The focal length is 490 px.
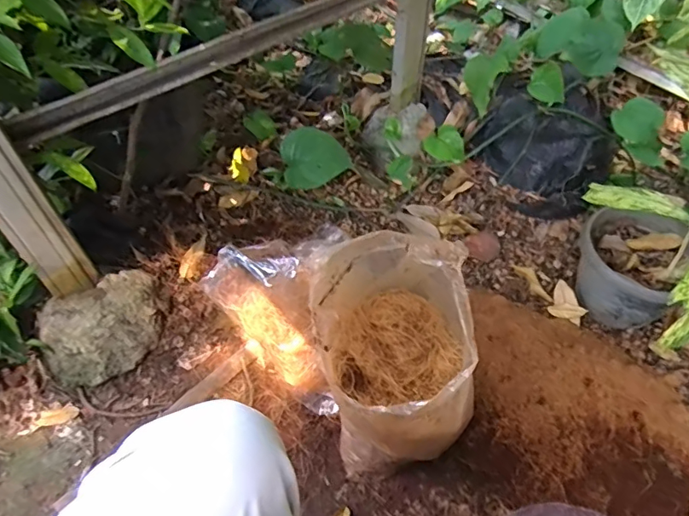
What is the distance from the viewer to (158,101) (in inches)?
38.43

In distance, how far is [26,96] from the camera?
79.6 cm

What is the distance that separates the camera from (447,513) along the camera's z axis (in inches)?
30.42

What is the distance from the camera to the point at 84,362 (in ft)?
2.786

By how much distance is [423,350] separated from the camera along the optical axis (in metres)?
0.696

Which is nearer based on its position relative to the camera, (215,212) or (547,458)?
(547,458)

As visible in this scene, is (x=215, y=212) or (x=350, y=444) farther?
(x=215, y=212)

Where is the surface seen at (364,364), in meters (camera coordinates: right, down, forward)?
(0.030, 0.155, 0.710)

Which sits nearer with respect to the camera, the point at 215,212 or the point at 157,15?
the point at 157,15

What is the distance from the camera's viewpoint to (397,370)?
2.278 feet

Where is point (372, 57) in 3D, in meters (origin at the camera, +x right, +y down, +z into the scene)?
(0.069, -0.494, 1.199)

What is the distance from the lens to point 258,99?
57.07 inches

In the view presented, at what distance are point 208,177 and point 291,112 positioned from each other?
1.180 feet

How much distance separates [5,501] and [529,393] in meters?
0.842

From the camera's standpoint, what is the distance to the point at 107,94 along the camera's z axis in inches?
30.46

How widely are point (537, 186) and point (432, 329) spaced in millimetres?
611

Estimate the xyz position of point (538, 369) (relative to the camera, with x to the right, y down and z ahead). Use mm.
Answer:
(339, 196, 838)

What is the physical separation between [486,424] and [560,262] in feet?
1.485

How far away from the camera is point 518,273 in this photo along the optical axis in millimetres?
1077

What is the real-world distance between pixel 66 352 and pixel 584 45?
1.241m

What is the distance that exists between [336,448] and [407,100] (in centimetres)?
79.8

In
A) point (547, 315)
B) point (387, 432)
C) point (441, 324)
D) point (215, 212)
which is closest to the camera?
point (387, 432)

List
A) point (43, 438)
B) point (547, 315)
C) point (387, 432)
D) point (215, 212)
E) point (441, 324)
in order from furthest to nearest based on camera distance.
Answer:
point (215, 212), point (547, 315), point (43, 438), point (441, 324), point (387, 432)
